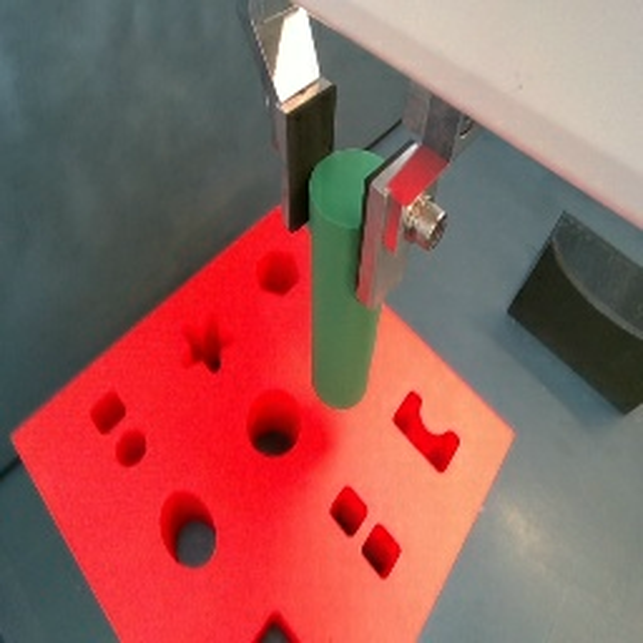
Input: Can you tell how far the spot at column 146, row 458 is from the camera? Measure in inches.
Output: 9.4
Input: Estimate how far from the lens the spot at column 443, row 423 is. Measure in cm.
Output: 26.8
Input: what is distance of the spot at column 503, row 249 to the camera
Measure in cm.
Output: 42.2
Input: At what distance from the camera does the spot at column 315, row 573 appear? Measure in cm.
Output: 22.0
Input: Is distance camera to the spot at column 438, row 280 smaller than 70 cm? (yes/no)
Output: Yes.
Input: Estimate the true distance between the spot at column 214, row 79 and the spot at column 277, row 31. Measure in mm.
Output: 257
